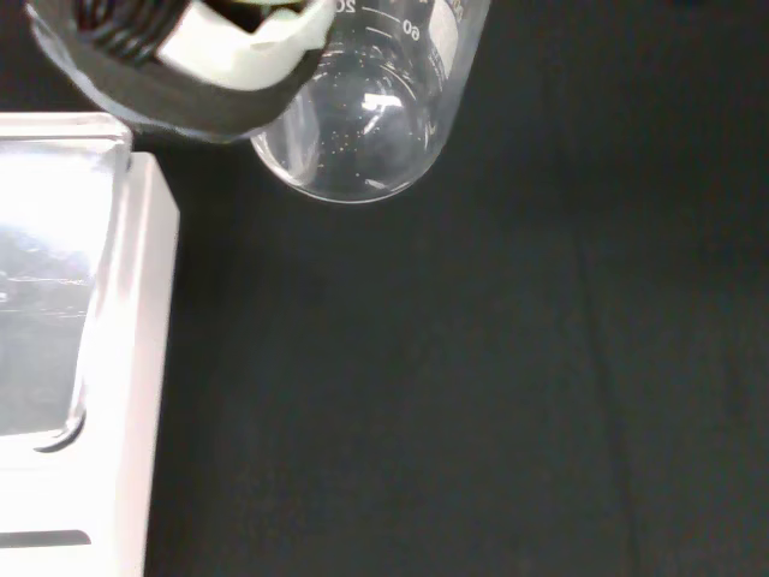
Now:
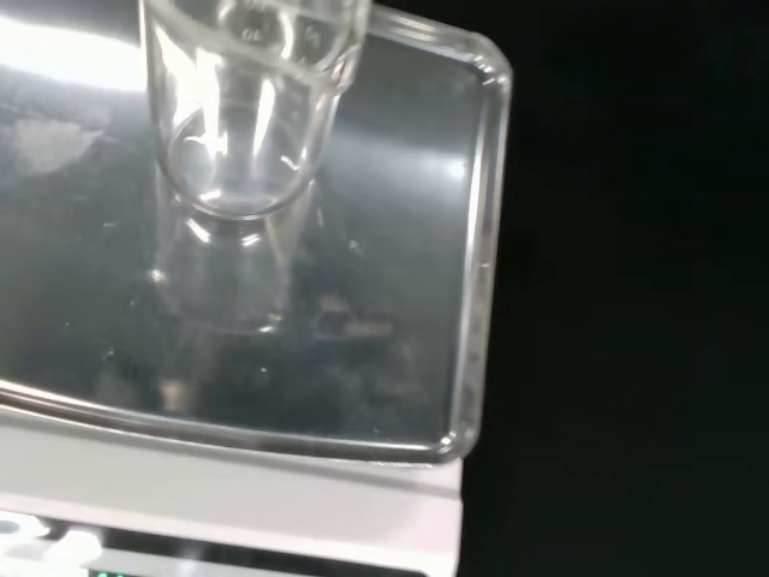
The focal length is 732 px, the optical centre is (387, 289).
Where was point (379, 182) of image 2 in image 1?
[27, 242]
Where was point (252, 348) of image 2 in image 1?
out of view
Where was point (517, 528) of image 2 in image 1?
[244, 491]
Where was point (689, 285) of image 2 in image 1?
[399, 258]
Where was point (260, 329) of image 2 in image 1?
out of view
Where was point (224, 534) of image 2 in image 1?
out of view
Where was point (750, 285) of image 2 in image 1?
[458, 245]
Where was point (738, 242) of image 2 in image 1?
[446, 211]
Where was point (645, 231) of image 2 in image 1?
[357, 222]
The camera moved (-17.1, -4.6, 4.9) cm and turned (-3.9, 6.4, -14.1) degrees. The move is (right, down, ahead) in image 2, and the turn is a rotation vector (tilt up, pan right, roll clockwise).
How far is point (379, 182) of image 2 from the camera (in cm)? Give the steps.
In image 1: (27, 242)
Lens distortion: small
Corrected for the turn = (27, 242) rotated by (3.9, -6.4, 14.1) degrees = (-54, 84)
Shift in x = -54 - 379 = -433 px
Pixels from centre = -54 - 387 = -441 px
Depth = (focal length × move right - pixels from centre × move ahead) / shift = (732 × (-17.1) - (-441) × 4.9) / (-433) = (-12517.2 - (-2160.9)) / (-433) = -10356.3 / (-433) = 23.9 cm
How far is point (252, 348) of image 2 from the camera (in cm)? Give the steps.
In image 1: out of view, so can't triangulate
Depth by eye ≈ 21.2 cm
